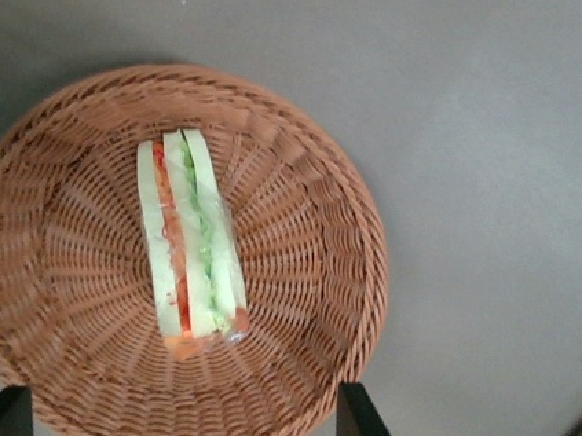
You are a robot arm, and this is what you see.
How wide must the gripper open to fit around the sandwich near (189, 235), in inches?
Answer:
For the sandwich near (189, 235), the width is 2.0 inches.
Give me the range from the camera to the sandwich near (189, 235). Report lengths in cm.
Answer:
The distance from the camera to the sandwich near (189, 235) is 32.0 centimetres.
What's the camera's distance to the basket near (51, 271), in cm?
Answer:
In this image, the depth of the basket near (51, 271) is roughly 40.6 centimetres.
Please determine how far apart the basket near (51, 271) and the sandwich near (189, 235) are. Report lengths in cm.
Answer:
From the basket near (51, 271) to the sandwich near (189, 235) it is 15.0 centimetres.
